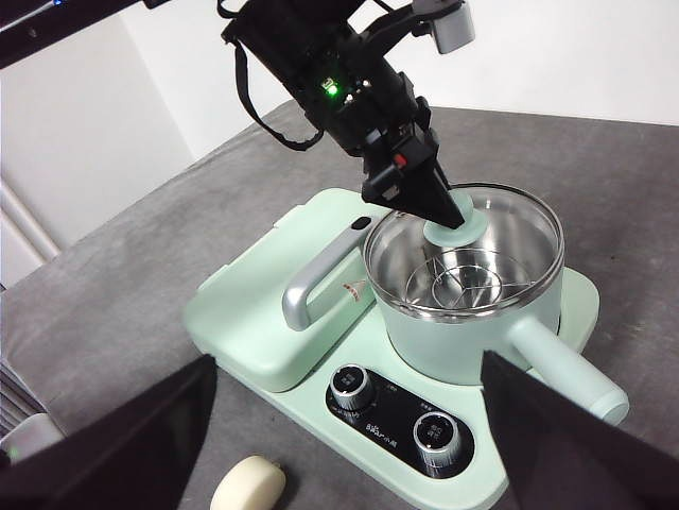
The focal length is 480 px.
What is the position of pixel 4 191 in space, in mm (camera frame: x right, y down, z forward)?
(-941, -169, 1315)

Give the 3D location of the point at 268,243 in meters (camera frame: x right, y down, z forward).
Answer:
(-0.090, -0.011, 0.546)

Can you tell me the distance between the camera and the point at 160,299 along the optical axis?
2.209 feet

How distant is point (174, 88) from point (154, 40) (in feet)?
0.48

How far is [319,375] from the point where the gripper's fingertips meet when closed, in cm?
32.0

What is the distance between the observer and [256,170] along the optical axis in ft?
2.93

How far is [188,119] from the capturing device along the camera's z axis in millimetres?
1561

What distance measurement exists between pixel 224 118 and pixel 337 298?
1116mm

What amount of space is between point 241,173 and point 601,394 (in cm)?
74.6

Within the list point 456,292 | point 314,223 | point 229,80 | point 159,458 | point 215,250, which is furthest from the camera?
point 229,80

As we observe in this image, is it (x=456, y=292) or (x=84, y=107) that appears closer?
(x=456, y=292)

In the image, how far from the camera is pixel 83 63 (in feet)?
4.47

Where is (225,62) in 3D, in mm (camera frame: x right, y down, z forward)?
(-316, -493, 1240)

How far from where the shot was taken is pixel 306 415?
1.326 ft

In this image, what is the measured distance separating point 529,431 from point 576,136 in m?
0.70

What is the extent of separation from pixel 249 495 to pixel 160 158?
56.88 inches

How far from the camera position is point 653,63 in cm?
63.5

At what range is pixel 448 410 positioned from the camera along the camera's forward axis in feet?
1.23

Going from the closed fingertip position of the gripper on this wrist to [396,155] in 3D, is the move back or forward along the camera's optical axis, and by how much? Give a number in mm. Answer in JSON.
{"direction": "forward", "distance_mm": 201}

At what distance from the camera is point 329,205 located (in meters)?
0.57

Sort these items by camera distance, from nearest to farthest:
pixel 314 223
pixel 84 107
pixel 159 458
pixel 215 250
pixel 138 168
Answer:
pixel 159 458
pixel 314 223
pixel 215 250
pixel 84 107
pixel 138 168

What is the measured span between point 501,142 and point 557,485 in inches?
28.34

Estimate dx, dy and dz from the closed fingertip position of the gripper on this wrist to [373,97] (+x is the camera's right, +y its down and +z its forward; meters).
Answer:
(0.016, -0.131, 0.187)

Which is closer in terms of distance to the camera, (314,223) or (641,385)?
(641,385)

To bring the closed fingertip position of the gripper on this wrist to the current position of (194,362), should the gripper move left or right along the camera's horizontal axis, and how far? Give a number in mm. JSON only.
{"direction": "left", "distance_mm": 37}

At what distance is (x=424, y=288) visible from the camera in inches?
16.24

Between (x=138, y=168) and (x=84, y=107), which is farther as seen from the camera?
(x=138, y=168)
